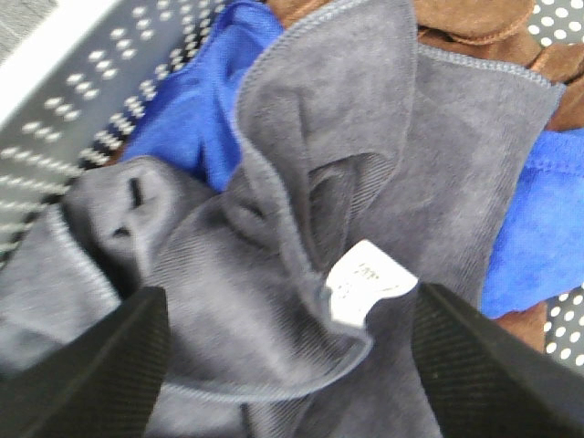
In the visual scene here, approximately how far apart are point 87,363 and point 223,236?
102 millimetres

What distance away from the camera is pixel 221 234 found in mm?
182

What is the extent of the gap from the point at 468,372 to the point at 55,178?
171 mm

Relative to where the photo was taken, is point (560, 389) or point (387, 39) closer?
point (560, 389)

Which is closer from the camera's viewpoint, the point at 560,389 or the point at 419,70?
the point at 560,389

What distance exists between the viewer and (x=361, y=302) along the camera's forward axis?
0.549ft

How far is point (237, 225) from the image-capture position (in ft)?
0.61

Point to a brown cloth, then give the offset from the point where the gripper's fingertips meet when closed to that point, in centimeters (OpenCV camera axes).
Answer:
(475, 17), offset (9.5, -12.4, 11.1)

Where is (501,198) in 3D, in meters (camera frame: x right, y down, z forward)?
(0.102, 0.000, 0.219)

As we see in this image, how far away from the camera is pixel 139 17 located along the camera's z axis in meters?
0.15

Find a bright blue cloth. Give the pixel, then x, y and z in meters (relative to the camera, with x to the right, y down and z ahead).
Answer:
(192, 109), at (-0.048, -0.043, 0.220)

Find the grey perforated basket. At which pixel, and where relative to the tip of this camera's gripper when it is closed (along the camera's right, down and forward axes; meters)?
(54, 100), offset (-0.075, -0.063, 0.023)

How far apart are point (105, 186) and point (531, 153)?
20.8 centimetres

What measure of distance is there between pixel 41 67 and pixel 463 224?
0.615 ft

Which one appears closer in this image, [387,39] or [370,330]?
[387,39]

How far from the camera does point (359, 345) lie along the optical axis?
176 mm

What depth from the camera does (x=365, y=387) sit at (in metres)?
0.22

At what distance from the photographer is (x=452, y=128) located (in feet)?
0.74

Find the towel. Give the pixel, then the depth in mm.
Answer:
(411,165), 221 mm

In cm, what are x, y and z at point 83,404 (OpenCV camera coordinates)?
(-3.3, 3.3, 7.4)

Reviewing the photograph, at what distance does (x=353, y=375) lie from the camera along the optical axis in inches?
8.63
